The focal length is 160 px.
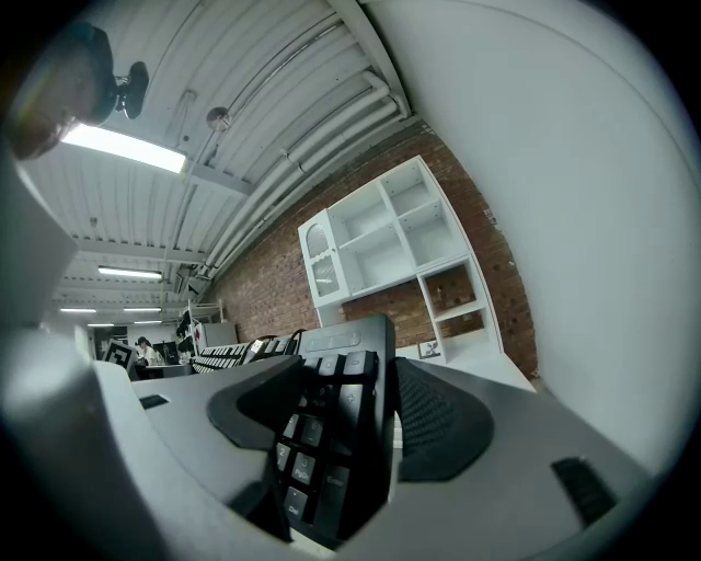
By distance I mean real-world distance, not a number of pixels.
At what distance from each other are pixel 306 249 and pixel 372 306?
0.67 m

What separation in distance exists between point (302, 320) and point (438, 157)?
1.90m

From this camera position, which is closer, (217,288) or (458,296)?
(458,296)

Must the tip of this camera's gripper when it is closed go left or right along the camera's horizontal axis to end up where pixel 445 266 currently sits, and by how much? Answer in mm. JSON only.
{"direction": "right", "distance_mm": 476}

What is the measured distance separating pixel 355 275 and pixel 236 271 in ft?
7.97

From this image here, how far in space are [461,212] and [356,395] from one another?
126.0cm

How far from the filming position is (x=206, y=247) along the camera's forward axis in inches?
99.33

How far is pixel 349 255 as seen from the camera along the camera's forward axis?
1.18 metres

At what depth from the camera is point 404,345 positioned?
1109 mm

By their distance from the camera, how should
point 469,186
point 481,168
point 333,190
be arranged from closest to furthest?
point 481,168
point 469,186
point 333,190

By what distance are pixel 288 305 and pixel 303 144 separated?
156.6 cm

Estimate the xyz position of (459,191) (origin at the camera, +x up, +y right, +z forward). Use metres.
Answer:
(0.600, 0.765, 0.968)

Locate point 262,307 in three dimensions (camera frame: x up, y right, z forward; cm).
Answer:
(-40.9, -116.6, 201.1)

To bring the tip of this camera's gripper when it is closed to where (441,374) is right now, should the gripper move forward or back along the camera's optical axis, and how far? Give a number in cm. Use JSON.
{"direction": "back", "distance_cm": 3.2}

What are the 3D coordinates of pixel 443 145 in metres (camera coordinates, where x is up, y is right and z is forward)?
(1.044, 0.733, 1.011)

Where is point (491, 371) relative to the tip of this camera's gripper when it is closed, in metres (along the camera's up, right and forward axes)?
(-0.381, 0.644, 0.448)

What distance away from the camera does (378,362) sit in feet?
0.34

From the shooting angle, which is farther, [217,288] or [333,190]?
[217,288]

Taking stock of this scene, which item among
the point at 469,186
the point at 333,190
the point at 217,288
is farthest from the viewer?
the point at 217,288

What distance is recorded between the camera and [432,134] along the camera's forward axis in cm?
104.8

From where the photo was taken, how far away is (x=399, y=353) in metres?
1.05

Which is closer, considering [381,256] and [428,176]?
[428,176]

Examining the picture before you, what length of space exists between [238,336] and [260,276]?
1.26 meters

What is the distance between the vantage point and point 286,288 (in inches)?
69.73

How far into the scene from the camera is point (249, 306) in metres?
2.20

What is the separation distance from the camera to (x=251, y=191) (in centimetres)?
169.0

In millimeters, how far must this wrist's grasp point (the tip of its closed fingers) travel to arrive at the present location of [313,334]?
36
